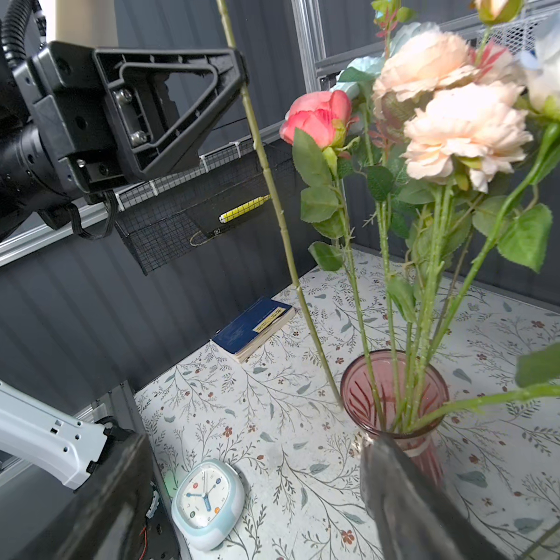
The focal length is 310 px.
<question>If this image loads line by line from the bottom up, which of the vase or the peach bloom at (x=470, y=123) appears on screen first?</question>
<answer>the vase</answer>
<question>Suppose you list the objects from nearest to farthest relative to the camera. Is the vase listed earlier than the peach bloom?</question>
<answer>no</answer>
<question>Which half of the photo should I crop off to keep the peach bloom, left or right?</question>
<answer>left</answer>
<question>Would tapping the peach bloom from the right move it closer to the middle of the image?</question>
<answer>yes</answer>
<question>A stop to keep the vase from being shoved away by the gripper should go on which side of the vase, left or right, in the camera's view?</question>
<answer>right</answer>
